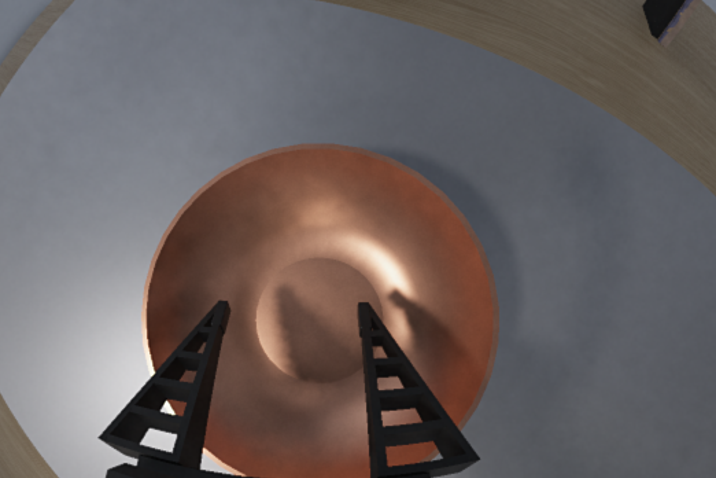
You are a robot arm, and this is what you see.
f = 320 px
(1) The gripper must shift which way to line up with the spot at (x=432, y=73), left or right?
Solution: right
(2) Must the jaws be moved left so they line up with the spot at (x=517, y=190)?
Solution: No.
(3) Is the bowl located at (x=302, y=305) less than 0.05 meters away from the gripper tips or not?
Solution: Yes.
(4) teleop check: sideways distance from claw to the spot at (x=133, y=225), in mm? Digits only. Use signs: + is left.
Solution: 123
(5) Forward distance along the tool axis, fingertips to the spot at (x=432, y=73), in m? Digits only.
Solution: 0.134
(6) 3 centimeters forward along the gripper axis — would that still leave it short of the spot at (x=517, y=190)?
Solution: Yes.
